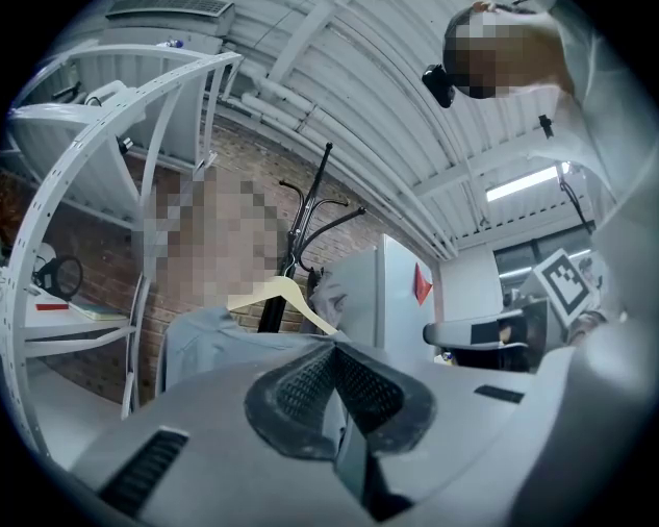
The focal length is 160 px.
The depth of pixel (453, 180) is 53 in.
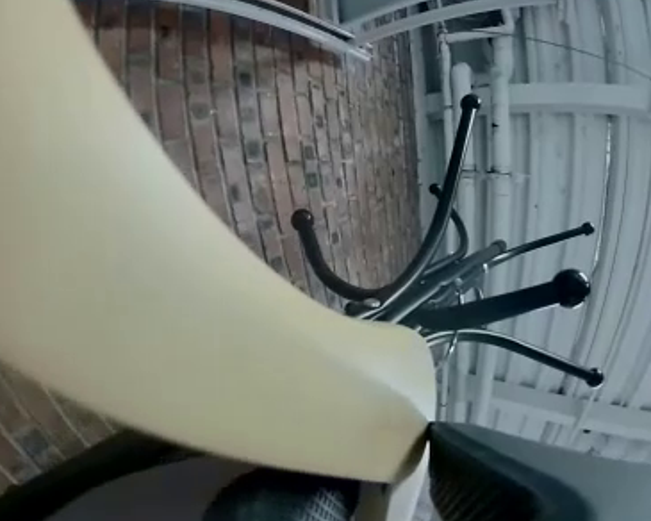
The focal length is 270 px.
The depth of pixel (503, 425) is 65 in.
